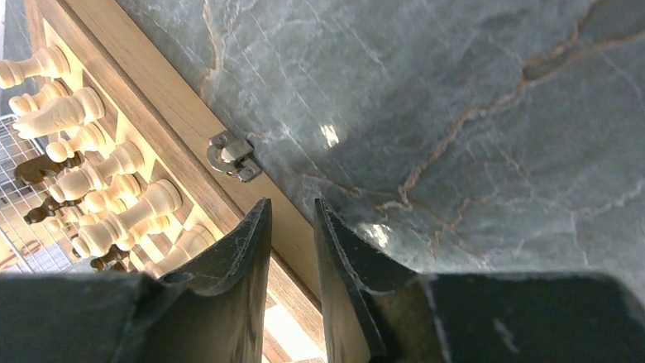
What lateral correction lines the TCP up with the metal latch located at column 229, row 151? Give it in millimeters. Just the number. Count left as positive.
27
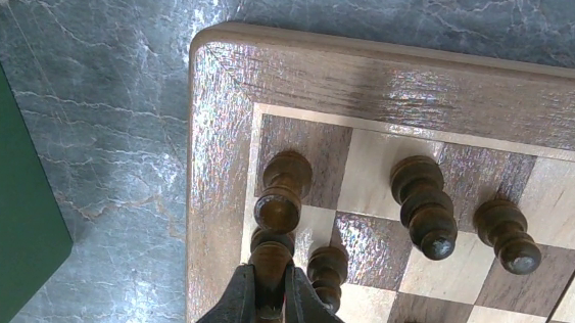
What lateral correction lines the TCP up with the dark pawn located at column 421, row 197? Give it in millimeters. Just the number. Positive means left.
-43
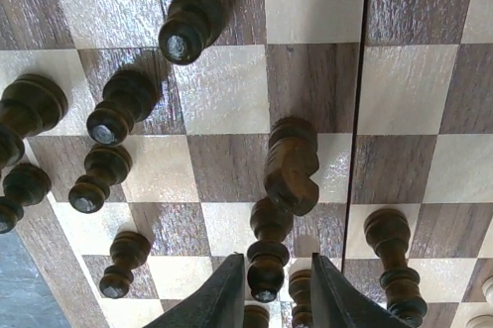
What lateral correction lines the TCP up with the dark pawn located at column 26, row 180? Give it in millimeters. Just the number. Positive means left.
93
